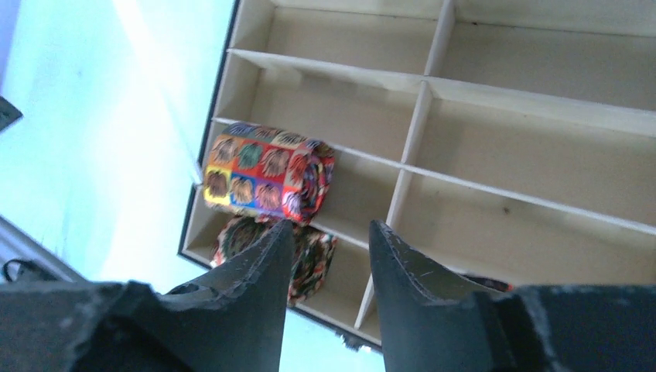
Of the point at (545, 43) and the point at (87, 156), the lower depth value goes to the point at (545, 43).
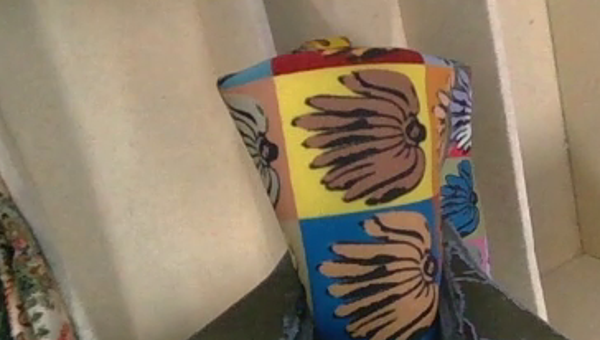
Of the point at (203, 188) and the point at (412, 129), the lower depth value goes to the point at (412, 129).
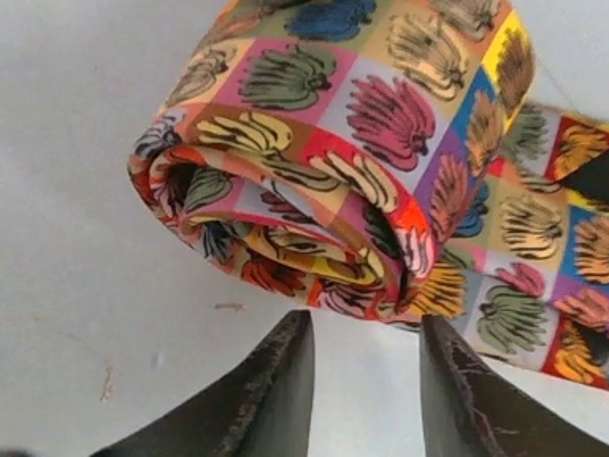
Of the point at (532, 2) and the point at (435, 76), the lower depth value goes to the point at (435, 76).
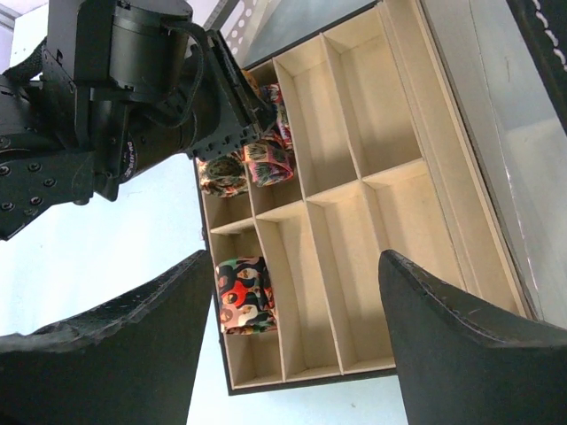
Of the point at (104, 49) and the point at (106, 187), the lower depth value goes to the point at (104, 49).
